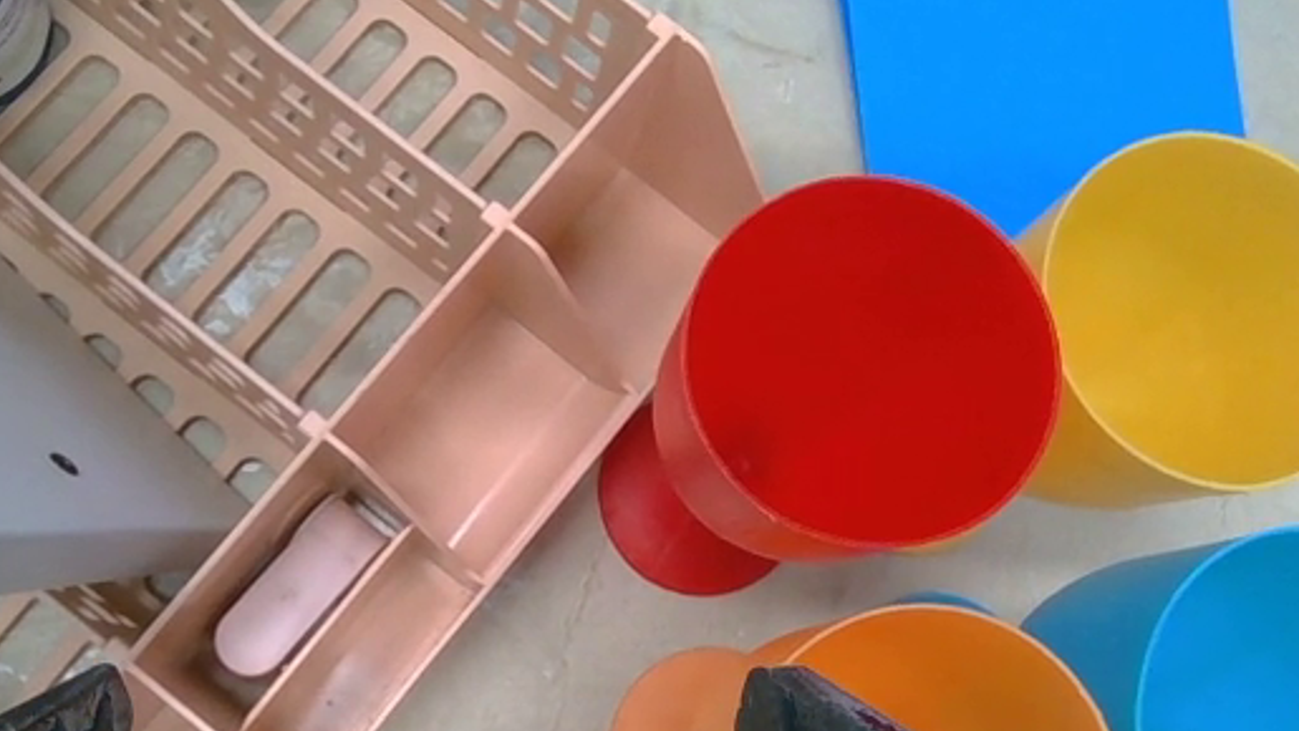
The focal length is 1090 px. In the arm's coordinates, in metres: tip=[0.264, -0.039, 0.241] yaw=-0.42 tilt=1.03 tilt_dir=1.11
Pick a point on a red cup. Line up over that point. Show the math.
Red cup: pixel (841, 427)
Spot straight below the gripper: (437, 712)
Error right in the image ≈ 0.108 m
Error up in the image ≈ 0.075 m
Image right, in the arm's axes = (cos(yaw), sin(yaw)) = (cos(-0.42), sin(-0.42)) = (0.913, -0.408)
Image up, in the arm's axes = (-sin(yaw), cos(yaw)) = (0.408, 0.913)
Move = error right × image right + error up × image up = 0.108 × (0.913, -0.408) + 0.075 × (0.408, 0.913) = (0.129, 0.024) m
Target = tip + move = (0.264, -0.039) + (0.129, 0.024) = (0.393, -0.015) m
Distance to move = √(0.129² + 0.024²) = 0.131 m
Lined up before moving (within 0.02 m)? 0.131 ≥ 0.02, so no
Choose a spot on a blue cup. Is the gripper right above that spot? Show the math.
Blue cup: pixel (1272, 659)
Spot straight below the gripper: (437, 712)
Error right in the image ≈ 0.207 m
Error up in the image ≈ 0.012 m
Image right, in the arm's axes = (cos(yaw), sin(yaw)) = (cos(-0.42), sin(-0.42)) = (0.913, -0.408)
Image up, in the arm's axes = (-sin(yaw), cos(yaw)) = (0.408, 0.913)
Move = error right × image right + error up × image up = 0.207 × (0.913, -0.408) + 0.012 × (0.408, 0.913) = (0.194, -0.073) m
Target = tip + move = (0.264, -0.039) + (0.194, -0.073) = (0.458, -0.112) m
Distance to move = √(0.194² + (-0.073)²) = 0.207 m
Lined up (within 0.02 m)? 0.207 ≥ 0.02, so no
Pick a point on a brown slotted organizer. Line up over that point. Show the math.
Brown slotted organizer: pixel (366, 192)
Spot straight below the gripper: (437, 712)
Error right in the image ≈ -0.028 m
Error up in the image ≈ 0.170 m
Image right, in the arm's axes = (cos(yaw), sin(yaw)) = (cos(-0.42), sin(-0.42)) = (0.913, -0.408)
Image up, in the arm's axes = (-sin(yaw), cos(yaw)) = (0.408, 0.913)
Move = error right × image right + error up × image up = -0.028 × (0.913, -0.408) + 0.170 × (0.408, 0.913) = (0.044, 0.167) m
Target = tip + move = (0.264, -0.039) + (0.044, 0.167) = (0.308, 0.128) m
Distance to move = √(0.044² + 0.167²) = 0.173 m
Lined up before moving (within 0.02 m)? 0.173 ≥ 0.02, so no
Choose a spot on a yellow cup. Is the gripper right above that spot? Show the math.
Yellow cup: pixel (1206, 263)
Spot straight below the gripper: (437, 712)
Error right in the image ≈ 0.194 m
Error up in the image ≈ 0.112 m
Image right, in the arm's axes = (cos(yaw), sin(yaw)) = (cos(-0.42), sin(-0.42)) = (0.913, -0.408)
Image up, in the arm's axes = (-sin(yaw), cos(yaw)) = (0.408, 0.913)
Move = error right × image right + error up × image up = 0.194 × (0.913, -0.408) + 0.112 × (0.408, 0.913) = (0.223, 0.023) m
Target = tip + move = (0.264, -0.039) + (0.223, 0.023) = (0.487, -0.016) m
Distance to move = √(0.223² + 0.023²) = 0.224 m
Lined up (within 0.02 m)? 0.224 ≥ 0.02, so no
